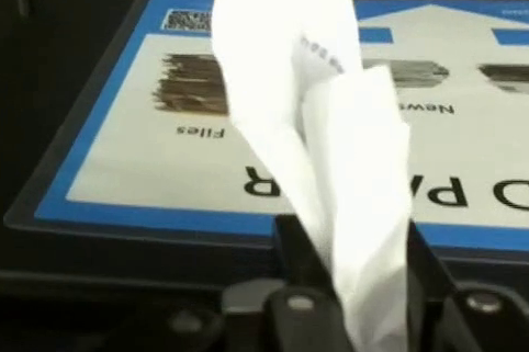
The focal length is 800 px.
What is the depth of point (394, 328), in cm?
14.8
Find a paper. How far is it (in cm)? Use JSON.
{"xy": [350, 183], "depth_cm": 14.5}
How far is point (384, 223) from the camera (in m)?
0.14
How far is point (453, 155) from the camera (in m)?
0.28
